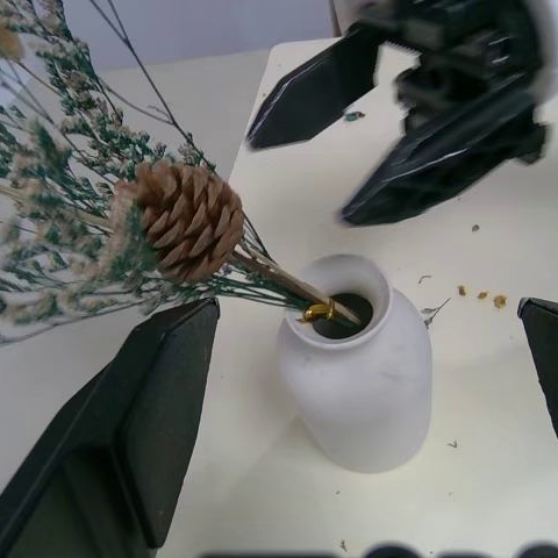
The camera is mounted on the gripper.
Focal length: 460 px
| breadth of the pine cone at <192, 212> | 28 mm |
